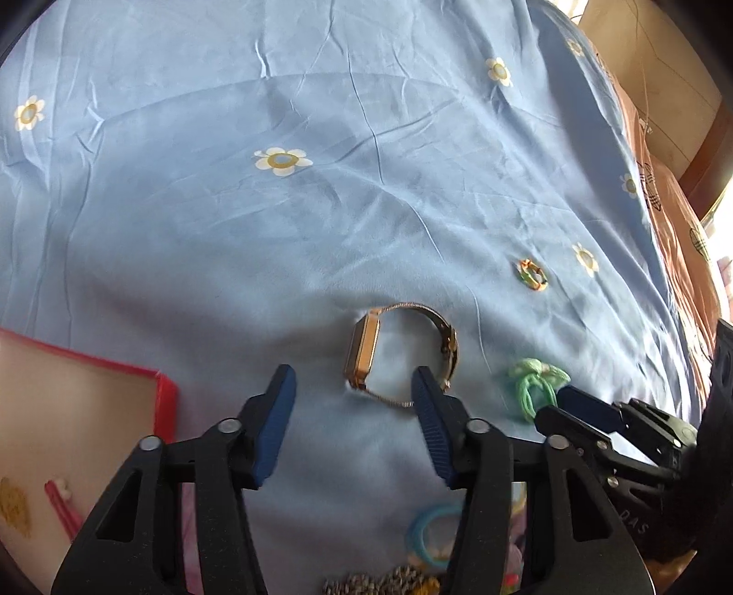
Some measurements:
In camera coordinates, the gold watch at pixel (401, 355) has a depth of 15.0 centimetres.
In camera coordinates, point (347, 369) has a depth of 13.8 centimetres.
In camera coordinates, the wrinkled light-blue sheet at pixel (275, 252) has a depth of 16.0 centimetres.
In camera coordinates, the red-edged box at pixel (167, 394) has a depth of 10.9 centimetres.
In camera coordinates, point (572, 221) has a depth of 28.3 centimetres.
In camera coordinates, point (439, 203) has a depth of 21.6 centimetres.
